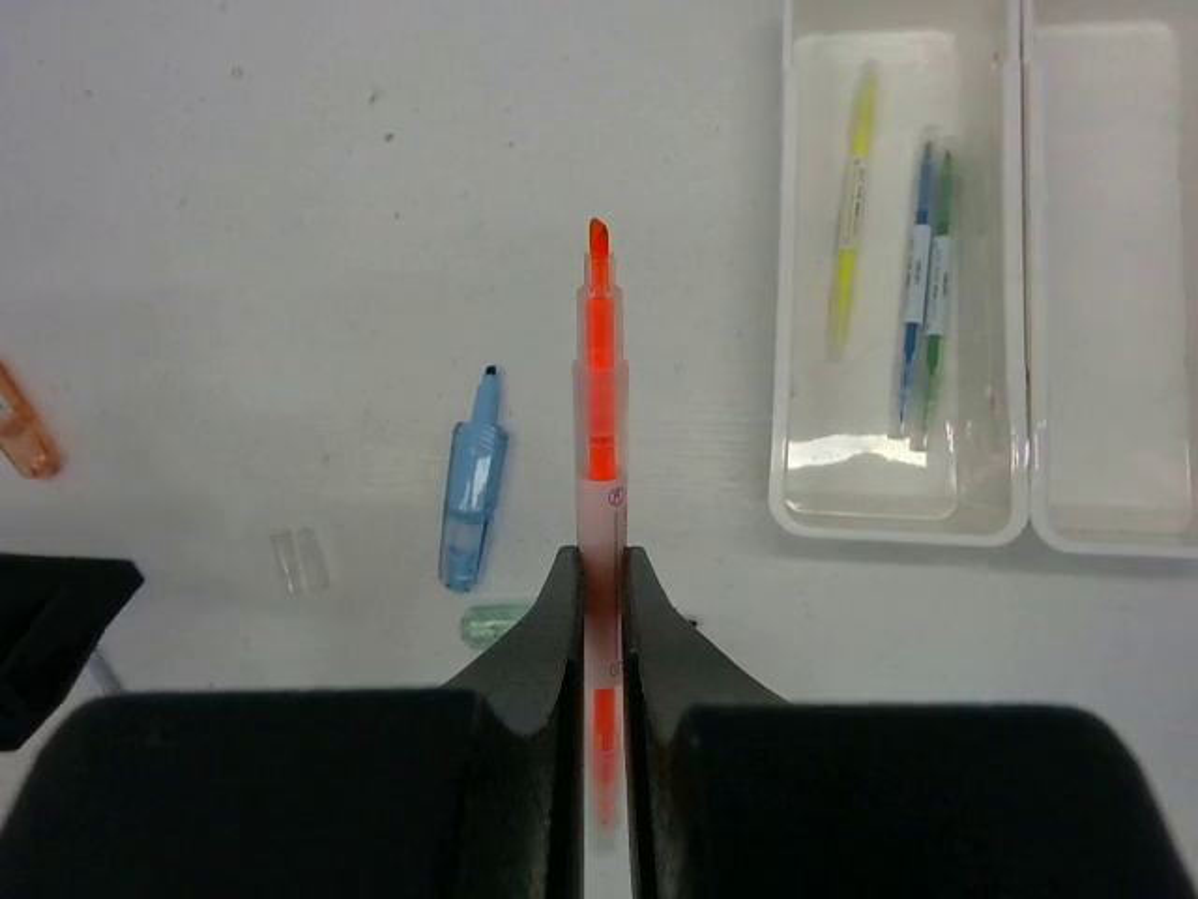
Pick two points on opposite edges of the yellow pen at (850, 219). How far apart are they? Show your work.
Physical span ≈ 14.9 cm
Opposite edges: (836, 349), (868, 64)
Apparent span = √((868 − 836)² + (349 − 64)²) = 287 px
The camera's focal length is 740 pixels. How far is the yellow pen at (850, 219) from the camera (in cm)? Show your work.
Distance from the camera = focal length × physical span / apparent span = 740 × 14.9 / 287 = 38.4 cm
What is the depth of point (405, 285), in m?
0.396
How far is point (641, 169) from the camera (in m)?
0.385
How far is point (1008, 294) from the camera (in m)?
0.292
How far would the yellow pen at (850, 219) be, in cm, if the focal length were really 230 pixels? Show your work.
Distance from the camera = focal length × physical span / apparent span = 230 × 14.9 / 287 = 11.9 cm
